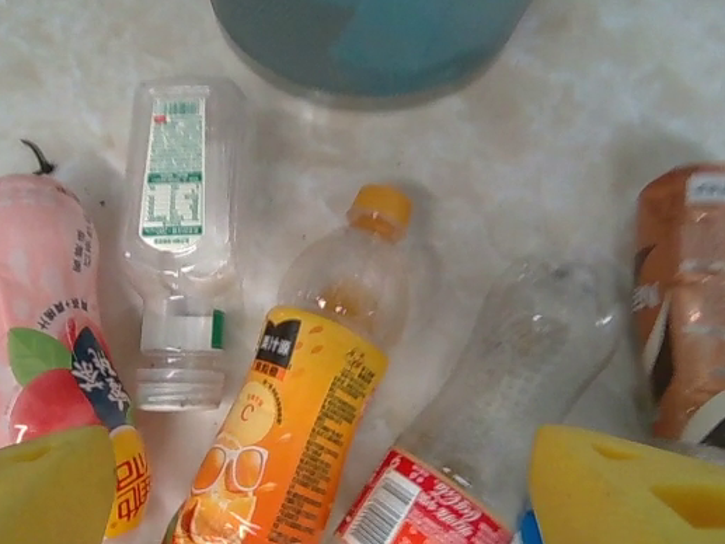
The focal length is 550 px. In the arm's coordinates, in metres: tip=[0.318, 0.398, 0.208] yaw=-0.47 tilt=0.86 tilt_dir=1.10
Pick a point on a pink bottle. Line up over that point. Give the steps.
Pink bottle: at (24, 309)
Going straight down, the gripper lands at: (319, 469)
Gap right in the image ≈ -0.125 m
Gap up in the image ≈ 0.063 m
Image right, in the arm's axes = (cos(yaw), sin(yaw)) = (cos(-0.47), sin(-0.47)) = (0.892, -0.453)
Image up, in the arm's axes = (-sin(yaw), cos(yaw)) = (0.453, 0.892)
Move = gap right × image right + gap up × image up = -0.125 × (0.892, -0.453) + 0.063 × (0.453, 0.892) = (-0.083, 0.113) m
Target = tip + move = (0.318, 0.398) + (-0.083, 0.113) = (0.235, 0.511) m
Distance to move = √((-0.083)² + 0.113²) = 0.140 m
Lined up to begin with (within 0.02 m)? 0.140 ≥ 0.02, so no
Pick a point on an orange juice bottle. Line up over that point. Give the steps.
Orange juice bottle: at (290, 449)
Going straight down, the gripper lands at: (319, 469)
Gap right in the image ≈ -0.011 m
Gap up in the image ≈ 0.008 m
Image right, in the arm's axes = (cos(yaw), sin(yaw)) = (cos(-0.47), sin(-0.47)) = (0.892, -0.453)
Image up, in the arm's axes = (-sin(yaw), cos(yaw)) = (0.453, 0.892)
Move = gap right × image right + gap up × image up = -0.011 × (0.892, -0.453) + 0.008 × (0.453, 0.892) = (-0.006, 0.012) m
Target = tip + move = (0.318, 0.398) + (-0.006, 0.012) = (0.312, 0.410) m
Distance to move = √((-0.006)² + 0.012²) = 0.013 m
Lined up to begin with (within 0.02 m)? 0.013 < 0.02, so yes
